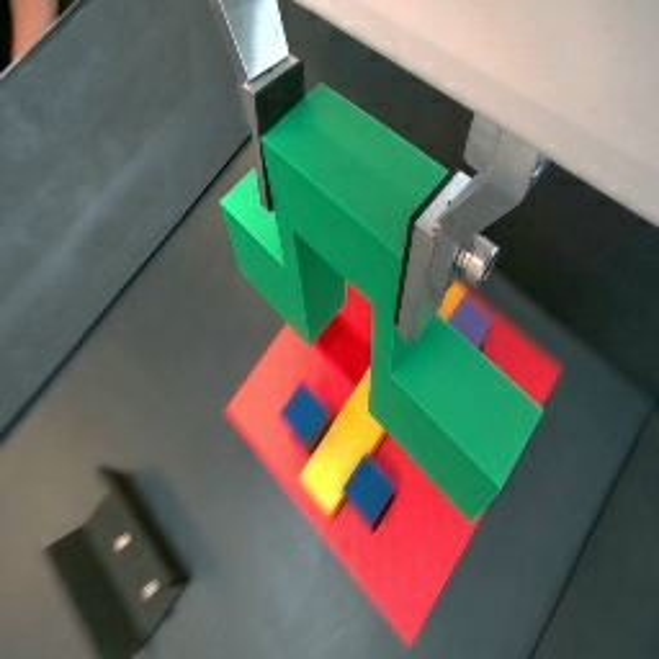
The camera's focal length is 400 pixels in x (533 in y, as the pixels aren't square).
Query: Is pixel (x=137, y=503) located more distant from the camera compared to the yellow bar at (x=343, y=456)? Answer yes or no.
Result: Yes
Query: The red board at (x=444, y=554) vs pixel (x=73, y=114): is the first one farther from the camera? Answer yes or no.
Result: No
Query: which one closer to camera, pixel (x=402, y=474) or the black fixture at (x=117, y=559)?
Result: pixel (x=402, y=474)
